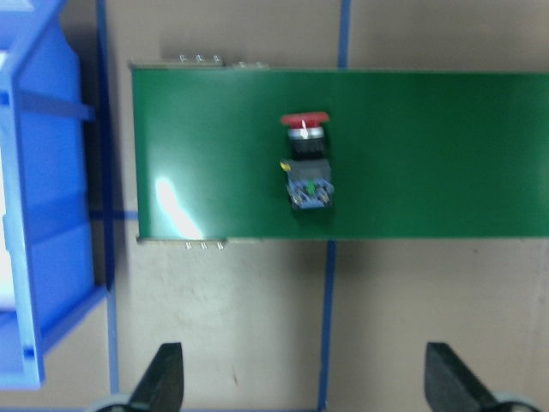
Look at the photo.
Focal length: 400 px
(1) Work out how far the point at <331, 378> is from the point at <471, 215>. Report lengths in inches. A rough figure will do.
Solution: 10 inches.
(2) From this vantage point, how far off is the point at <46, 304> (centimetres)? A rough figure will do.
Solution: 33 centimetres.
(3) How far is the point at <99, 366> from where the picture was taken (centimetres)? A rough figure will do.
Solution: 45 centimetres.
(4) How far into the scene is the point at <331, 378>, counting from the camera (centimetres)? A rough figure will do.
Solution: 46 centimetres.
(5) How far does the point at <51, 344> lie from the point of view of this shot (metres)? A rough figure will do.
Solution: 0.32 metres.
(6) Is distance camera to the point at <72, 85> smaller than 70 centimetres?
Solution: Yes.
